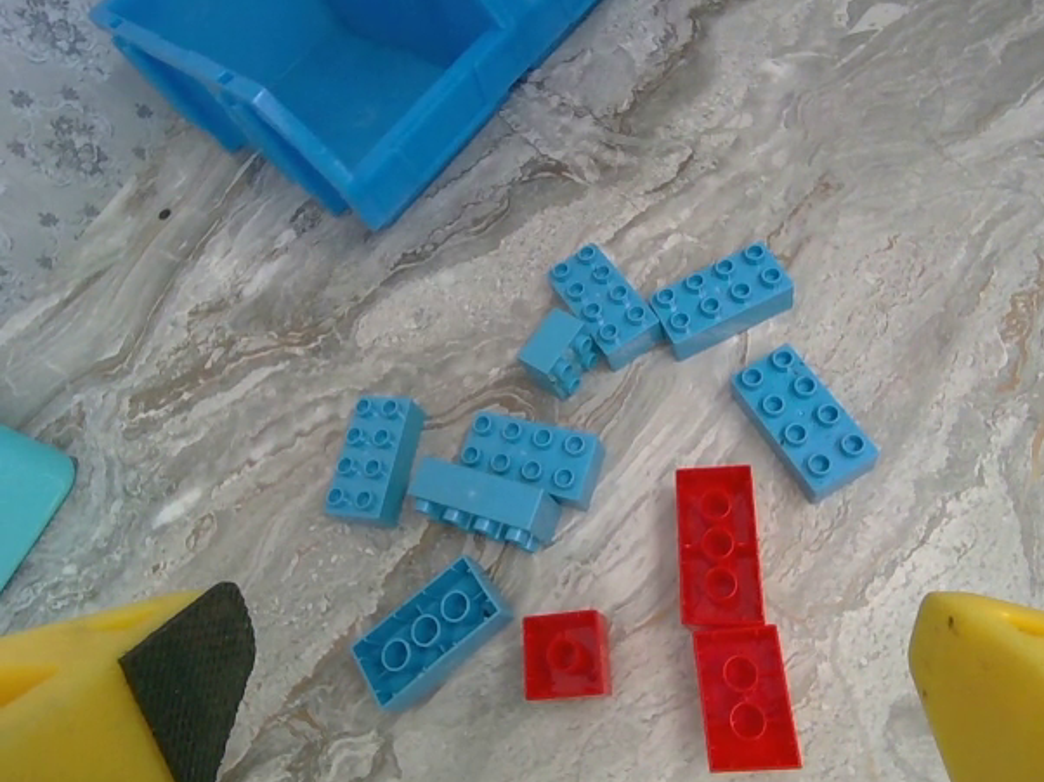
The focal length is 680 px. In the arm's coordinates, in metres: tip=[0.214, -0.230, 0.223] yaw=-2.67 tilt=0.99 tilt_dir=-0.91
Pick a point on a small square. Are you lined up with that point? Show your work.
Small square: at (567, 642)
Where the gripper would land if lowered straight down: (714, 711)
Error right in the image ~ -0.055 m
Error up in the image ~ 0.026 m
Image right, in the arm's axes = (cos(yaw), sin(yaw)) = (cos(-2.67), sin(-2.67)) = (-0.891, -0.454)
Image up, in the arm's axes = (-sin(yaw), cos(yaw)) = (0.454, -0.891)
Move = error right * image right + error up * image up = -0.055 * (-0.891, -0.454) + 0.026 * (0.454, -0.891) = (0.061, 0.002) m
New position = tip + move = (0.214, -0.230) + (0.061, 0.002) = (0.275, -0.228) m
Distance to move = sqrt(0.061**2 + 0.002**2) = 0.061 m
Lined up (within 0.02 m)? 0.061 >= 0.02, so no
